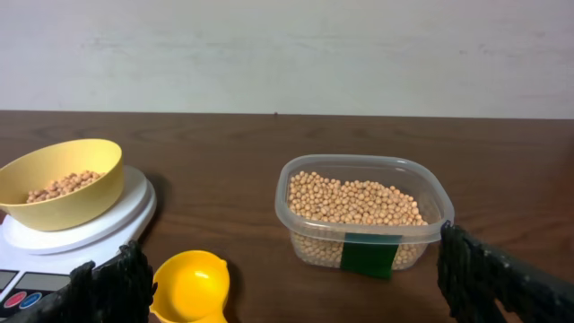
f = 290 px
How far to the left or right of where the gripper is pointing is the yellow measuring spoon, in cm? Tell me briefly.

Approximately 8.2 cm left.

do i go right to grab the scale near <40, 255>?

Nope

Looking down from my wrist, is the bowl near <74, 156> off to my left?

Yep

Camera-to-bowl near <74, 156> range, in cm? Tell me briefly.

The depth is 34.0 cm.

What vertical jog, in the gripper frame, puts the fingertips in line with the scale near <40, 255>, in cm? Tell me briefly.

Go 12.8 cm down.

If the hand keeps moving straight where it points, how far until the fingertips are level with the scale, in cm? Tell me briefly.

Approx. 14.1 cm.

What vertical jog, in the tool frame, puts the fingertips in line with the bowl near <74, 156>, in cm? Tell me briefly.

Move 6.6 cm down.

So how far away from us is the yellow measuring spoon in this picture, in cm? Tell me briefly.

Roughly 25.6 cm from the viewpoint.

